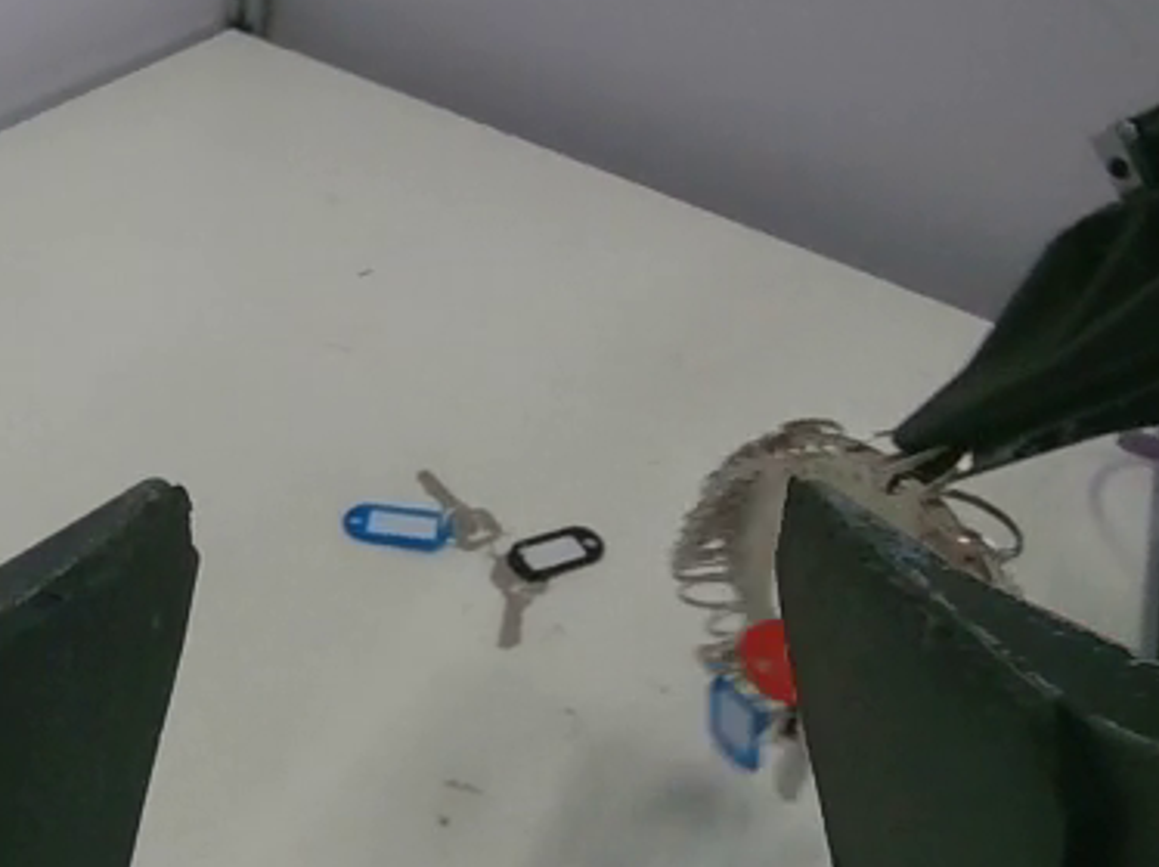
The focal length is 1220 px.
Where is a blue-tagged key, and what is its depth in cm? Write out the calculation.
Location: (419, 531)
Endpoints: (342, 522), (450, 530)
Size in pixels = √((450 − 342)² + (530 − 522)²) = 108 px
True size ≈ 4.8 cm
Depth = focal length × true size ÷ size in pixels = 1220 × 4.8 ÷ 108 = 54.2 cm
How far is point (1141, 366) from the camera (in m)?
0.251
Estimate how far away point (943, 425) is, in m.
0.269
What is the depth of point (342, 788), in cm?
43.6
